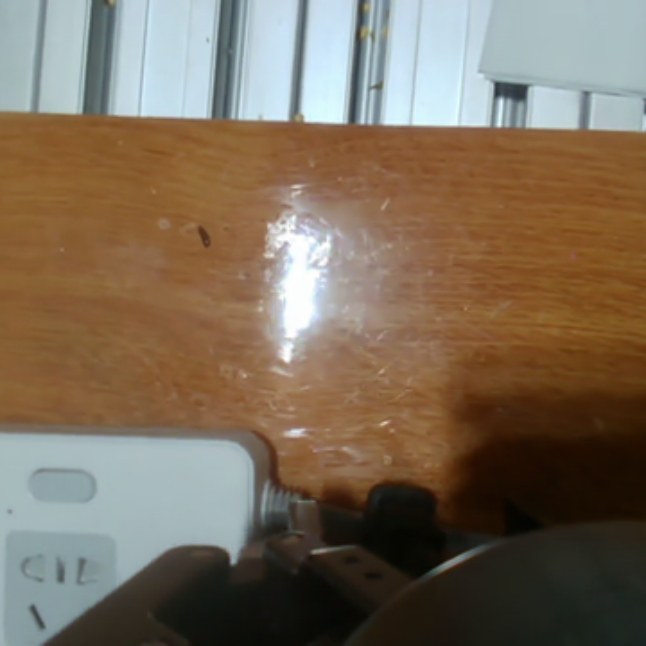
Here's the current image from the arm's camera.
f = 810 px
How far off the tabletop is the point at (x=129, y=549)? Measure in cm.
~3.1 cm.
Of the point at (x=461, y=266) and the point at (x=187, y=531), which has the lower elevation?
The point at (x=461, y=266).
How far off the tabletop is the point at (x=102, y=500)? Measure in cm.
~3.1 cm.
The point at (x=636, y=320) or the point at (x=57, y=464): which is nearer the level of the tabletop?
The point at (x=636, y=320).
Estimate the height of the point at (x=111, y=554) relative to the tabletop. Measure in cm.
~3.1 cm.
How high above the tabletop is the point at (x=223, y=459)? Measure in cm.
~2.9 cm.
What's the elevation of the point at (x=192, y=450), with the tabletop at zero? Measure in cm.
~2.9 cm.
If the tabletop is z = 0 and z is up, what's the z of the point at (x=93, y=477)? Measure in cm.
~3.1 cm.
